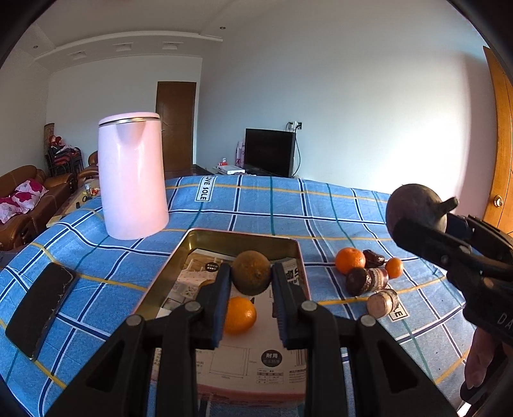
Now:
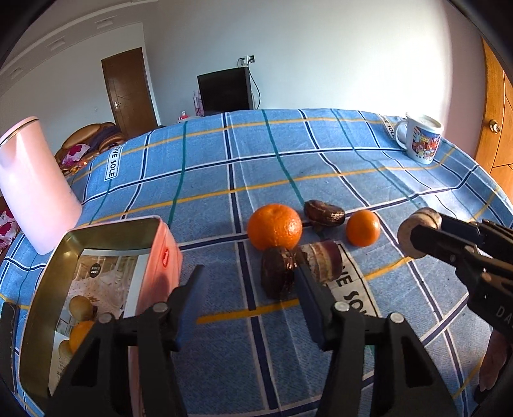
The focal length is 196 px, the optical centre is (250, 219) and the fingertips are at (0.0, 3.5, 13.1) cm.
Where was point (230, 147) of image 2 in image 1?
[305, 207]
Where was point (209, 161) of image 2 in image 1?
[291, 213]
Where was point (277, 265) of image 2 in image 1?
[362, 275]
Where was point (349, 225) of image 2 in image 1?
[387, 265]
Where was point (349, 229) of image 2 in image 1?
[386, 268]
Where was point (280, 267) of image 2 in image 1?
[364, 276]
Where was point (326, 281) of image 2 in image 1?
[380, 289]
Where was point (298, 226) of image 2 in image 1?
[363, 260]
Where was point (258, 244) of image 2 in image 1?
[343, 267]
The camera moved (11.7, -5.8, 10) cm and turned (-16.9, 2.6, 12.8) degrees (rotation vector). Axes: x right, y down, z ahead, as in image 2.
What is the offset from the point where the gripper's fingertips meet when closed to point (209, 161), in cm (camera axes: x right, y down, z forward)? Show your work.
Same point in image 1: (291, 213)
Lens distortion: small
Without the rotation = (291, 213) rotated by (16.9, -2.6, -12.8) degrees = (275, 145)
Disparity in x = 275 - 209 = 66 px
Pixels from centre = 275 - 250 = 25 px
Depth = (focal length × move right - pixels from centre × move ahead) / disparity = (196 × 11.7 - 25 × 10) / 66 = (2293.2 - 250) / 66 = 2043.2 / 66 = 31.0 cm
Right of the camera ≈ -6.8 cm
Down from the camera ≈ -9.6 cm
From the fingertips = (right, down, depth) - fingertips = (-6.8, -9.6, 31.0) - (0.0, 3.5, 13.1) = (-6.8, -13.1, 17.9) cm
Between the fingers? no
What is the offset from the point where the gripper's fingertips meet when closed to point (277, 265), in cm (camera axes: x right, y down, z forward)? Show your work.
Same point in image 1: (362, 275)
Lens distortion: too large to triangulate
Depth ≈ 12.5 cm
Right of the camera = (x - centre x) × depth / focal length = (277 - 250) × 12.5 / 196 = 1.7 cm
Down from the camera = (y - centre y) × depth / focal length = (265 - 219) × 12.5 / 196 = 2.9 cm
From the fingertips = (right, down, depth) - fingertips = (1.7, 2.9, 12.5) - (0.0, 3.5, 13.1) = (1.7, -0.6, -0.6) cm
Between the fingers? yes
